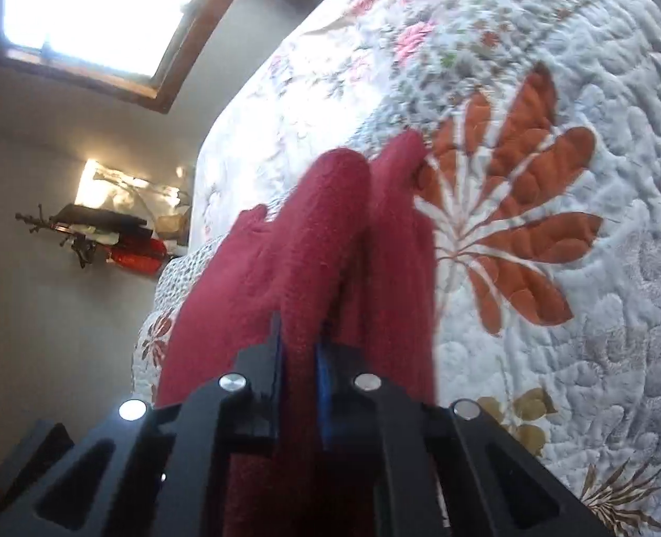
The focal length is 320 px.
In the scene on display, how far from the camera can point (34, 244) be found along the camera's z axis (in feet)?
6.049

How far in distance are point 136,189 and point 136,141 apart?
55.7 centimetres

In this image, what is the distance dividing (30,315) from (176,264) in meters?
2.272

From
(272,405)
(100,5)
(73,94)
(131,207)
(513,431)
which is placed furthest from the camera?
(131,207)

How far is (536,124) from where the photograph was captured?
14.6 cm

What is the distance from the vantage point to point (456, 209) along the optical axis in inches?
6.85

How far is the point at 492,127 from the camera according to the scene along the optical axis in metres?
0.163

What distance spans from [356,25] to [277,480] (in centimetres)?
89.4

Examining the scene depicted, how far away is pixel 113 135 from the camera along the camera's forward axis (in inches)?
84.63

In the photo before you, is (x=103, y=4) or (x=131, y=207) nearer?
(x=103, y=4)

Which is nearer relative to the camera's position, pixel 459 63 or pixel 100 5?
pixel 459 63

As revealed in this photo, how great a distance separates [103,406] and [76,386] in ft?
0.948

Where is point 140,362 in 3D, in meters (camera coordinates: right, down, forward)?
(-0.422, 0.222, 0.614)

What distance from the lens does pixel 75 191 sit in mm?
2212

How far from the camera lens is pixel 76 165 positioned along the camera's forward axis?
2.209m

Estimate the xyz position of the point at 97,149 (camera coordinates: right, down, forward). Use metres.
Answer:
(-2.159, -1.078, 2.257)

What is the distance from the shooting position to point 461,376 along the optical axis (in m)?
0.162

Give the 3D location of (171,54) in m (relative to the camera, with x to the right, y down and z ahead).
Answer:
(-1.067, -1.456, 1.637)

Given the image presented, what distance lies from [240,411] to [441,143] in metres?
0.187

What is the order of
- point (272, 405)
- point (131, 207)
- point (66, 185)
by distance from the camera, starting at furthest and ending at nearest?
1. point (131, 207)
2. point (66, 185)
3. point (272, 405)

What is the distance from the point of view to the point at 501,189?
0.543 feet

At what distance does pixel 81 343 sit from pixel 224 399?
2.913m

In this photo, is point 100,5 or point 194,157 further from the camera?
point 194,157
